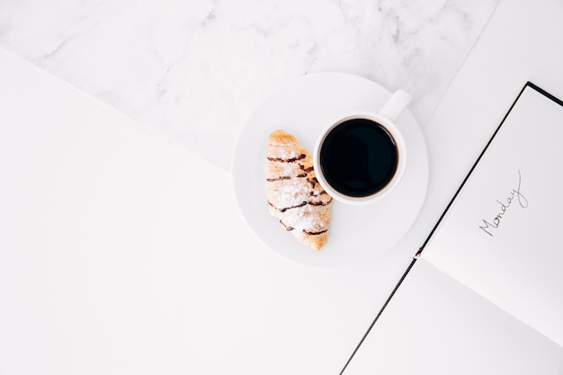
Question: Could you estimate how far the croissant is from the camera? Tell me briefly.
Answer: Its depth is about 462mm.

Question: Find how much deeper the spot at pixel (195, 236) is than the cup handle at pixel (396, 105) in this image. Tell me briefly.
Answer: About 103mm.

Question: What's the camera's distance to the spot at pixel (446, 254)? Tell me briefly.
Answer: I'd estimate 487mm.

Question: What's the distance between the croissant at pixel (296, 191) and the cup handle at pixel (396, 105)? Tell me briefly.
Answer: That's roughly 111mm.

